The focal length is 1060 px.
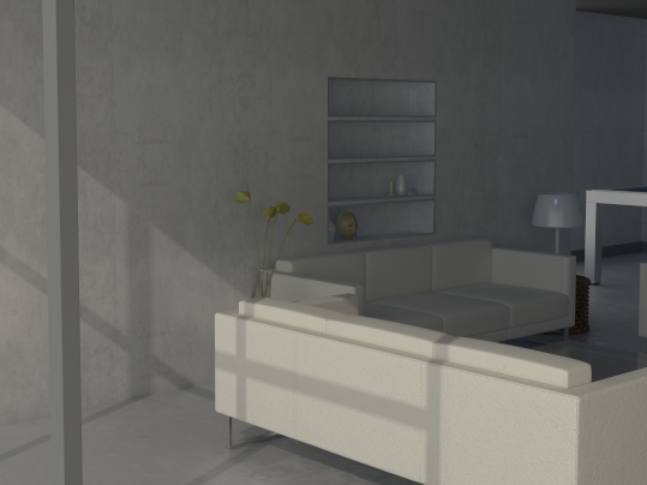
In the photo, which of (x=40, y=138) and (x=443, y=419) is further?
(x=40, y=138)

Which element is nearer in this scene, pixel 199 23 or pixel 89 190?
pixel 89 190

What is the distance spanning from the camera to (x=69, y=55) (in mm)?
1859

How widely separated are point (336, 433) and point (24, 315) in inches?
71.1

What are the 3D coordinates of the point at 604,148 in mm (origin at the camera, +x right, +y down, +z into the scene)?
(2896, -972, 10925)

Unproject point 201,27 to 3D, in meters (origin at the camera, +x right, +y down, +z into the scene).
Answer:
(-0.64, -1.13, 5.57)

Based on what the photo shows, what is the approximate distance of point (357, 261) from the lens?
614 centimetres

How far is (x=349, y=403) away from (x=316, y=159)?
95.9 inches

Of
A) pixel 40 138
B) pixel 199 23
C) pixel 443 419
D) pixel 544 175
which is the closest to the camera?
pixel 443 419

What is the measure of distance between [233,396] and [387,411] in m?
0.93

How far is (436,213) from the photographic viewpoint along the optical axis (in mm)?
6904

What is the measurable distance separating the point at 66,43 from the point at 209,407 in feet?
12.0

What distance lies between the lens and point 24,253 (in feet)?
16.5

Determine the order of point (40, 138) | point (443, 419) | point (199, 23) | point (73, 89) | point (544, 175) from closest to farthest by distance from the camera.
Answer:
1. point (73, 89)
2. point (443, 419)
3. point (40, 138)
4. point (199, 23)
5. point (544, 175)

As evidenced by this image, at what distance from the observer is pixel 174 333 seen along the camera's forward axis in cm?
564

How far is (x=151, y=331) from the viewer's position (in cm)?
554

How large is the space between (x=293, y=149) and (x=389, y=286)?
1008 mm

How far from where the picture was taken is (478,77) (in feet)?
23.2

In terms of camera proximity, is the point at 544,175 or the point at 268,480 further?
the point at 544,175

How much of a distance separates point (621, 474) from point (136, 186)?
2.93 m

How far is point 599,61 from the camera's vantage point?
10.7m

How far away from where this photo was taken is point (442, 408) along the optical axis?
144 inches

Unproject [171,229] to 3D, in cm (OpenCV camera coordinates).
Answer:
(-79, -7, 556)
